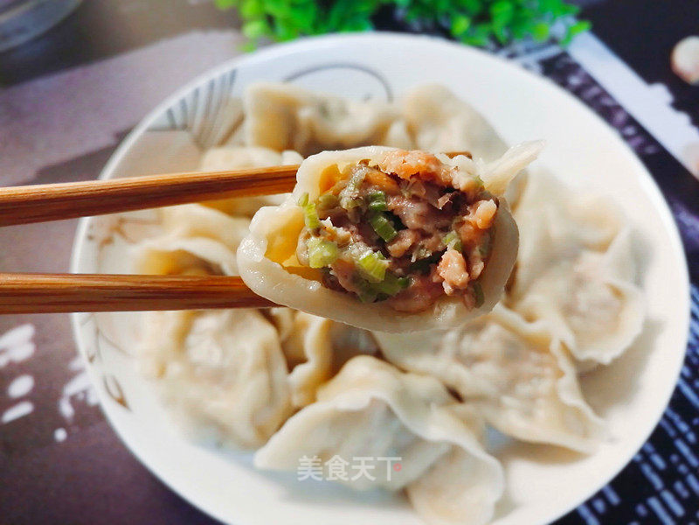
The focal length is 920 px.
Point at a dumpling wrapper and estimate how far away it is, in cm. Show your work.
Position in the image: (342, 305)
Edges: (240, 266), (515, 229)
Apparent size = √((515 - 240)² + (266 - 229)²) = 277 px
Physical size ≈ 4.2 cm
Distance = focal length · physical size / apparent size = 920 · 4.2 / 277 = 13.9 cm
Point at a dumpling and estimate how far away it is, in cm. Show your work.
Position in the image: (387, 237)
Edges: (238, 258), (513, 221)
Apparent size = √((513 - 238)² + (258 - 221)²) = 277 px
Physical size ≈ 4.2 cm
Distance = focal length · physical size / apparent size = 920 · 4.2 / 277 = 13.9 cm
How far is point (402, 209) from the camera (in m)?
0.140
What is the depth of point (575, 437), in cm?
18.0
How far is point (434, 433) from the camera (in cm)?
18.2
